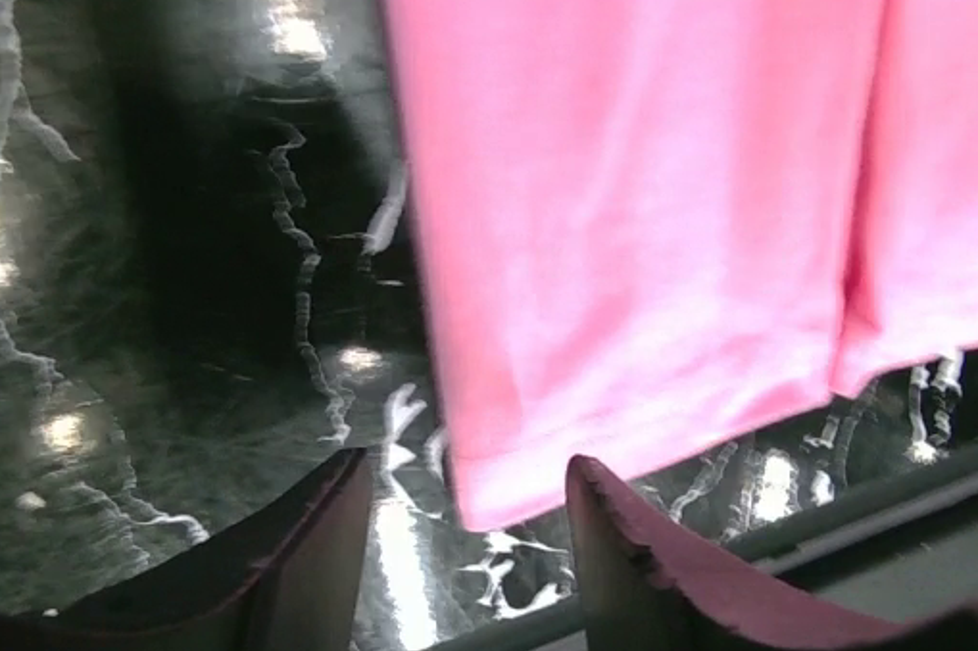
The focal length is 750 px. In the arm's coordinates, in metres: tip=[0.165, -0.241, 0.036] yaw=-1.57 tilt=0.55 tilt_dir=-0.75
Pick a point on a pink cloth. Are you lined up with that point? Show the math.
Pink cloth: pixel (746, 160)
Where the gripper would land: (421, 408)
Gap right in the picture ≈ 0.075 m
Gap up in the picture ≈ 0.054 m
Picture right, in the arm's axes = (cos(yaw), sin(yaw)) = (cos(-1.57), sin(-1.57)) = (0.001, -1.000)
Picture up, in the arm's axes = (-sin(yaw), cos(yaw)) = (1.000, 0.001)
Move = gap right × picture right + gap up × picture up = 0.075 × (0.001, -1.000) + 0.054 × (1.000, 0.001) = (0.054, -0.075) m
Goal = tip + move = (0.165, -0.241) + (0.054, -0.075) = (0.219, -0.316) m
Length of the move = √(0.054² + (-0.075)²) = 0.092 m
Lined up (within 0.02 m)? 0.092 ≥ 0.02, so no
